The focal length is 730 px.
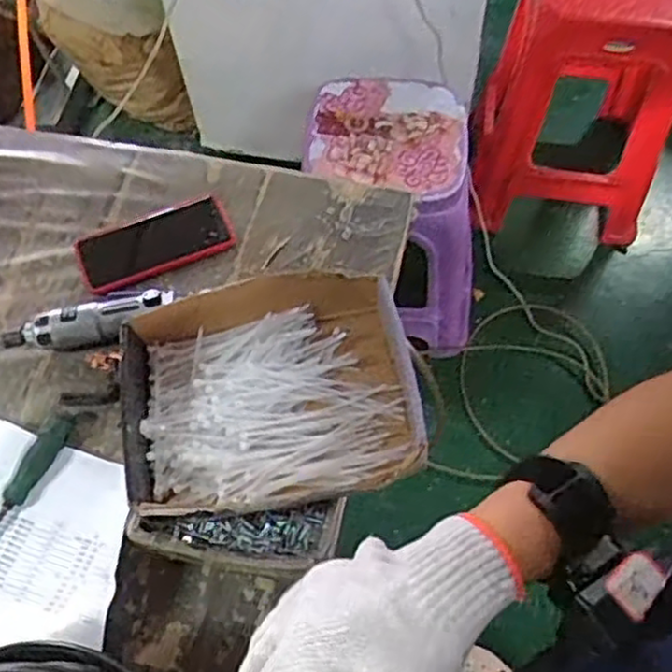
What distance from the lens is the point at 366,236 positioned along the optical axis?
832 mm

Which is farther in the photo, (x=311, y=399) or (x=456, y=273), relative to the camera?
(x=456, y=273)

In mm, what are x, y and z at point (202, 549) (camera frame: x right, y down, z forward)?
(-112, 179, 613)

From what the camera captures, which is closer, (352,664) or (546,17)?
(352,664)

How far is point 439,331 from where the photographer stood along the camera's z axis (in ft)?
5.264

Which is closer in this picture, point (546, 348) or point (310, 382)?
point (310, 382)

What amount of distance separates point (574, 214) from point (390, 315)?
1.316 metres

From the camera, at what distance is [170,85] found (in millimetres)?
1924

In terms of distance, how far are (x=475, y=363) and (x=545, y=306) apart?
0.267 metres

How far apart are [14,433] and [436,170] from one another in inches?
35.78

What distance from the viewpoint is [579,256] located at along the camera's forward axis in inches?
72.03

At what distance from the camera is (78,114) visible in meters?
2.105

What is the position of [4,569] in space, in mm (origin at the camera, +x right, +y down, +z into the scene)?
(-299, 211, 657)

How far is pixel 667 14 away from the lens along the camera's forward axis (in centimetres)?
149.6

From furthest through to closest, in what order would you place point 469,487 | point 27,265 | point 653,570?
point 469,487 → point 27,265 → point 653,570

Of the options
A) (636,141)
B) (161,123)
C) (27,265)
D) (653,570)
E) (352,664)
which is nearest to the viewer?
(352,664)

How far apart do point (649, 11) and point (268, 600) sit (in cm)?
141.7

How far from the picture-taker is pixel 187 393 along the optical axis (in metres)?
0.656

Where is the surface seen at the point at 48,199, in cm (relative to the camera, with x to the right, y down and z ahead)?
(-34.0, -16.1, 86.6)

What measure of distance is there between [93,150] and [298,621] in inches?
28.43

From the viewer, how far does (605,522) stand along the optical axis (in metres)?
0.380

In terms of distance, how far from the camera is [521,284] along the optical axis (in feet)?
5.869

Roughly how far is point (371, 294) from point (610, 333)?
1231mm
